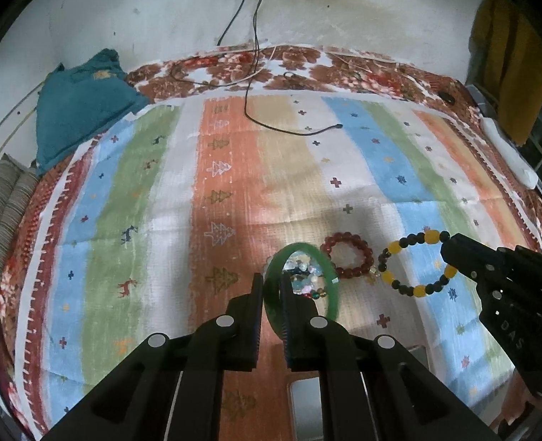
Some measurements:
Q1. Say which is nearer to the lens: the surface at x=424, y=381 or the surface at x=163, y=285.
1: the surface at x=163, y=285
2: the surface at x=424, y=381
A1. 2

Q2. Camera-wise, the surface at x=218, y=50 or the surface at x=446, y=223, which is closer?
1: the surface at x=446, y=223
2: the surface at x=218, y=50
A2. 1

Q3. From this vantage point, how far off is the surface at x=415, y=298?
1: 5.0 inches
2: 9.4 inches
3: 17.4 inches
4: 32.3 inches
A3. 2

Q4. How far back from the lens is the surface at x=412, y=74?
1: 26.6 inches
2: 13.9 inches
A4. 1

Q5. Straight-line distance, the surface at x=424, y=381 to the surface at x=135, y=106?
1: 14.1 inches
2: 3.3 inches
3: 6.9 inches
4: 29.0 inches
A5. 4

